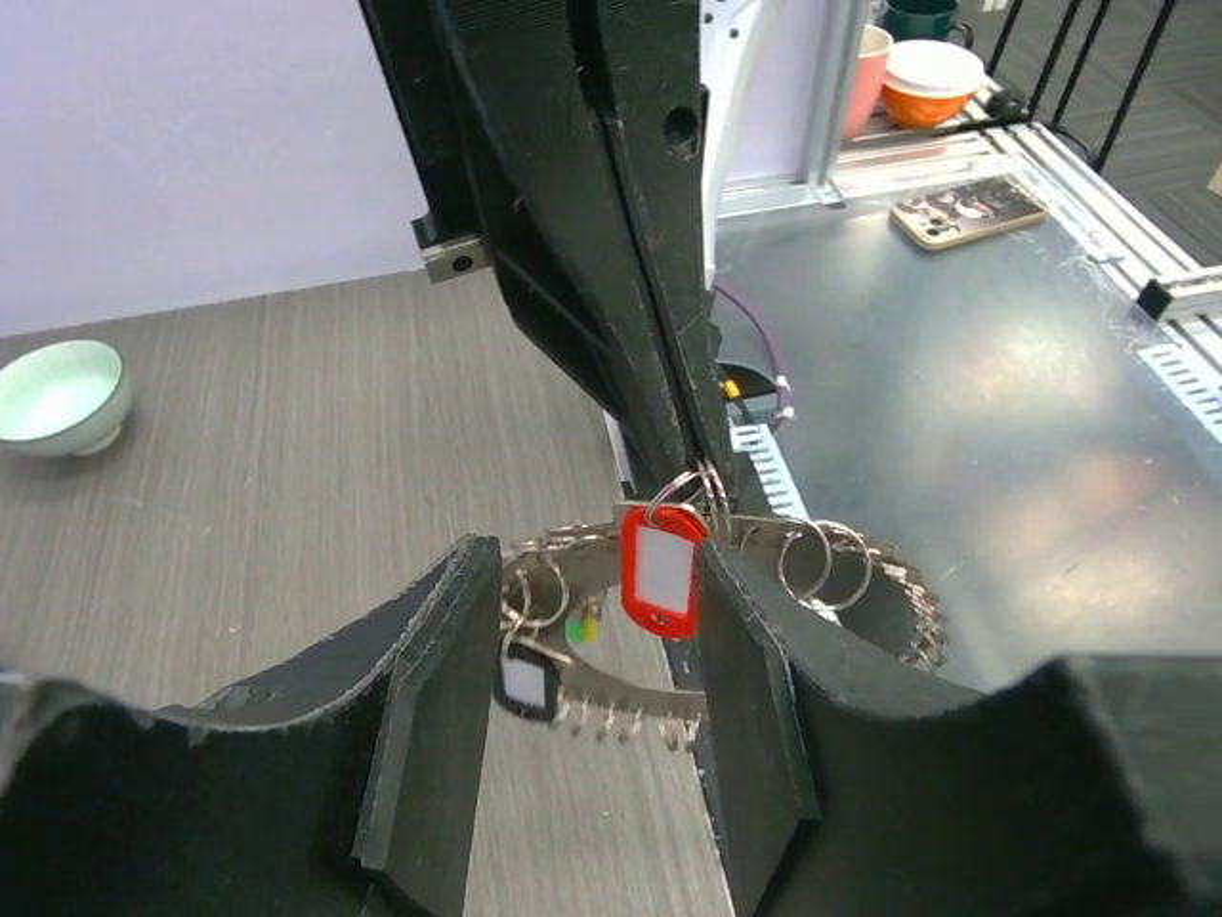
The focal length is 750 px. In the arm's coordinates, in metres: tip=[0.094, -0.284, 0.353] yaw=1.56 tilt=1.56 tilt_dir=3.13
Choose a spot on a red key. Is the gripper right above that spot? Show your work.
Red key: at (655, 545)
Spot straight below the gripper: (644, 880)
Offset right in the picture ≈ 0.012 m
Offset up in the picture ≈ 0.014 m
Picture right, in the arm's axes = (cos(yaw), sin(yaw)) = (cos(1.56), sin(1.56)) = (0.011, 1.000)
Picture up, in the arm's axes = (-sin(yaw), cos(yaw)) = (-1.000, 0.011)
Move = offset right × picture right + offset up × picture up = 0.012 × (0.011, 1.000) + 0.014 × (-1.000, 0.011) = (-0.014, 0.012) m
New position = tip + move = (0.094, -0.284) + (-0.014, 0.012) = (0.080, -0.272) m
Length of the move = √((-0.014)² + 0.012²) = 0.018 m
Lined up (within 0.02 m)? 0.018 < 0.02, so yes
